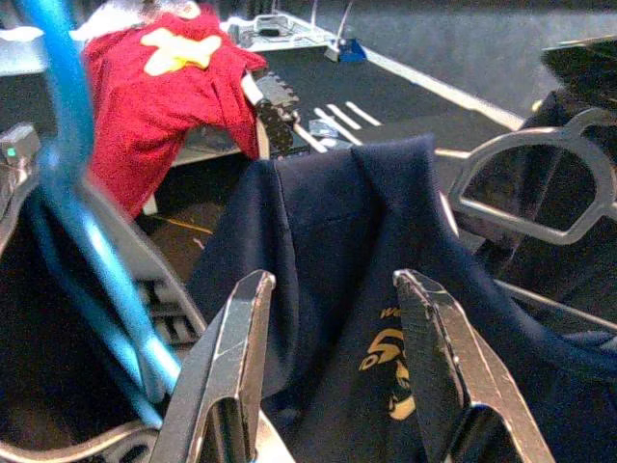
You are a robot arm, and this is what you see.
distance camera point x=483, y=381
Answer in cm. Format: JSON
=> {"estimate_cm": 7.1}
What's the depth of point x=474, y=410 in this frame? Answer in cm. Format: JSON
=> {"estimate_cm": 6.8}
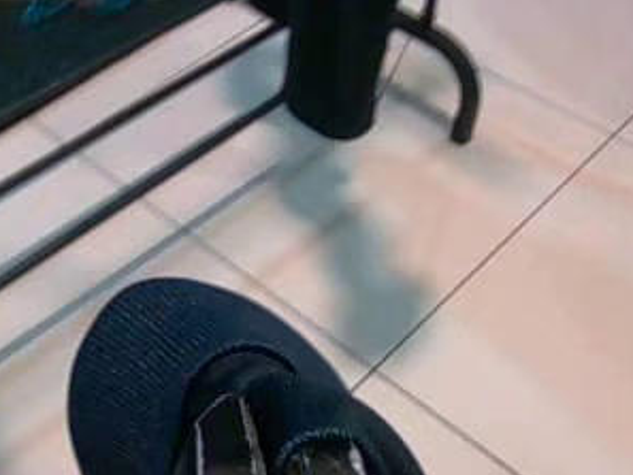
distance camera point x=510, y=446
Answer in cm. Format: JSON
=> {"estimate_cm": 94.0}
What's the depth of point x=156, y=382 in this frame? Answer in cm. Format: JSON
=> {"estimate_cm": 11.4}
